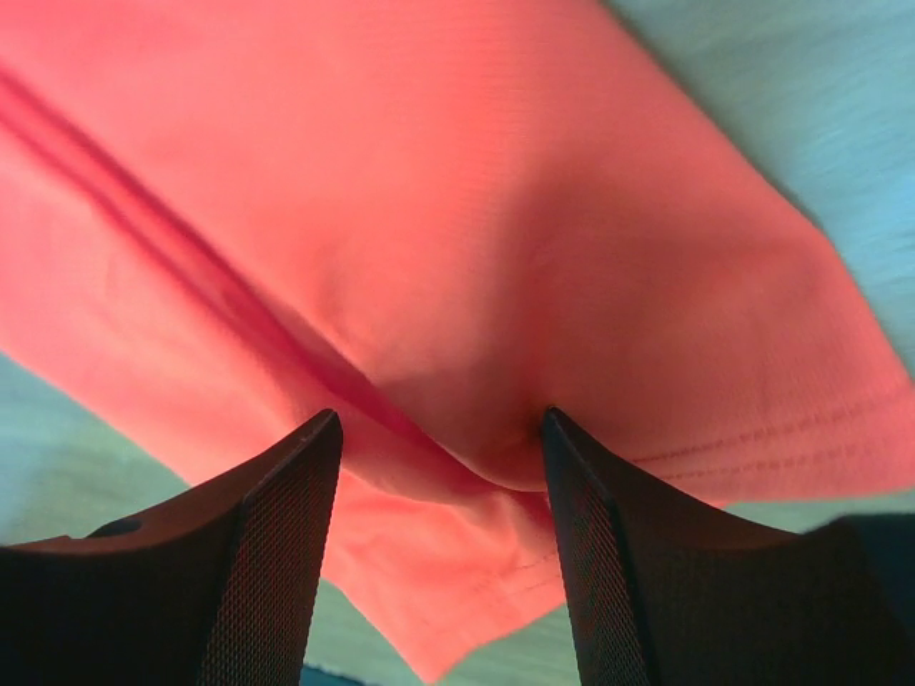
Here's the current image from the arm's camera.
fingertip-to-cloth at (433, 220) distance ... 52 millimeters
